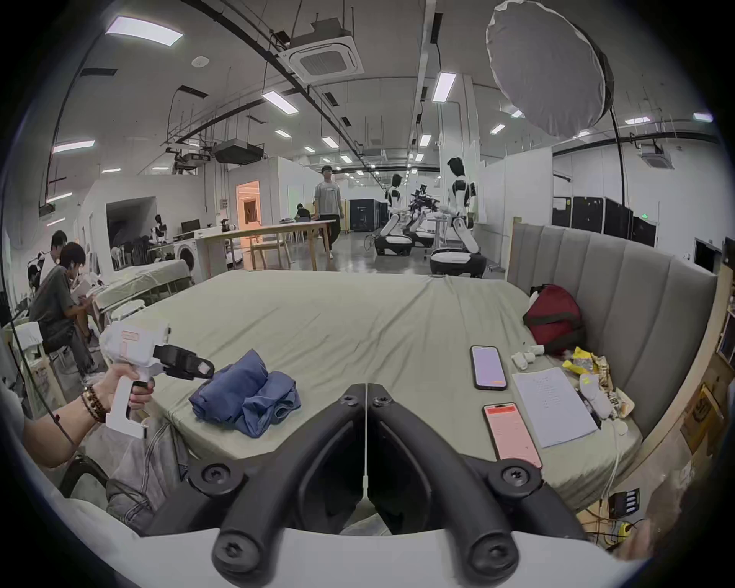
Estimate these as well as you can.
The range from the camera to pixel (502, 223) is 285.1 cm.
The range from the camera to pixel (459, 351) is 53.9 cm.
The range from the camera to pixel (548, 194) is 176.7 cm.
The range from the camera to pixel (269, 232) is 211.8 cm.
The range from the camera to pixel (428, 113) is 535.2 cm.
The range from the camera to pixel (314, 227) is 208.7 cm.
